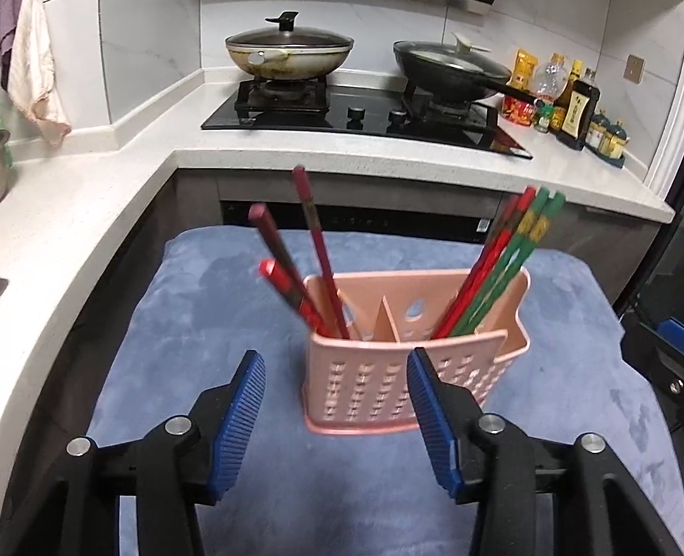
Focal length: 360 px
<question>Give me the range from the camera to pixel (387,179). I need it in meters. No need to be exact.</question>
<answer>approximately 0.67 m</answer>
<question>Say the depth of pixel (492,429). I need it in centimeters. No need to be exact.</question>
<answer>approximately 7 cm</answer>
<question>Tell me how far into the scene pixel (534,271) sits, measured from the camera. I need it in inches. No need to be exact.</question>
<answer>approximately 20 in</answer>
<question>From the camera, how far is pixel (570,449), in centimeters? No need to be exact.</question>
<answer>approximately 7 cm</answer>
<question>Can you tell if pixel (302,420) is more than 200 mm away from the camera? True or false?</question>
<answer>true</answer>
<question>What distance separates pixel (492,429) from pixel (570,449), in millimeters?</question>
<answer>approximately 23 mm</answer>
